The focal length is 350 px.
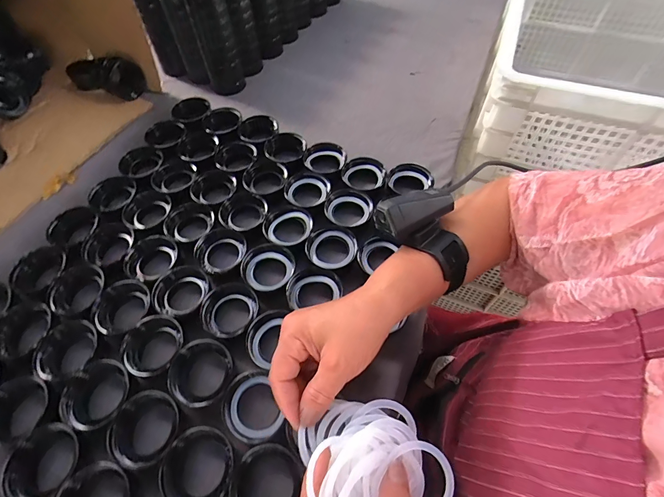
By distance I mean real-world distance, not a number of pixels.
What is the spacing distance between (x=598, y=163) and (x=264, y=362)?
2.005 feet

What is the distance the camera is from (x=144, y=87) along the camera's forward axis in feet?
2.291

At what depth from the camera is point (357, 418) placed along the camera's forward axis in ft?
0.884

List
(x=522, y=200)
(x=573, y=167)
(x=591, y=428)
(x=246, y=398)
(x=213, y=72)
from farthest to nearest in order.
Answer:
(x=213, y=72), (x=573, y=167), (x=246, y=398), (x=522, y=200), (x=591, y=428)

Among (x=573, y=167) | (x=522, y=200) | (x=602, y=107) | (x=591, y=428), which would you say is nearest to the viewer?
(x=591, y=428)

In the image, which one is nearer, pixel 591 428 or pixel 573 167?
pixel 591 428

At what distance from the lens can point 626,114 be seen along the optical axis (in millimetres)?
479

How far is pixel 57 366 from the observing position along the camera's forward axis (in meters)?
0.391

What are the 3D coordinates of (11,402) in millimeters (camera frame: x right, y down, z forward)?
(-337, 162, 367)

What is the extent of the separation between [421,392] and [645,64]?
92.9 centimetres

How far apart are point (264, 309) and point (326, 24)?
724 millimetres

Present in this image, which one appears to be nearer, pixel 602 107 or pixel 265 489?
pixel 265 489

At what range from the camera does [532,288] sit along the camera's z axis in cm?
36.0

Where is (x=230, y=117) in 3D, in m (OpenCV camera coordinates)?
(-0.180, -0.234, 0.620)

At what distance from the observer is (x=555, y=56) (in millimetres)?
863

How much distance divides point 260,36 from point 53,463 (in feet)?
2.460

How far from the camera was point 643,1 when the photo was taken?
0.702 m

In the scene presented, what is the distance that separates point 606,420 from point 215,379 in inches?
13.87

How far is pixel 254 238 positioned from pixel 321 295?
0.423ft

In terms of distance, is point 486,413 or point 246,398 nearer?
point 486,413

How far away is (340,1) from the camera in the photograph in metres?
0.884

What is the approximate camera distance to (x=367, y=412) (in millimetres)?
271

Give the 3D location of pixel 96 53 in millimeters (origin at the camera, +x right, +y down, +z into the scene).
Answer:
(-470, -390, 696)
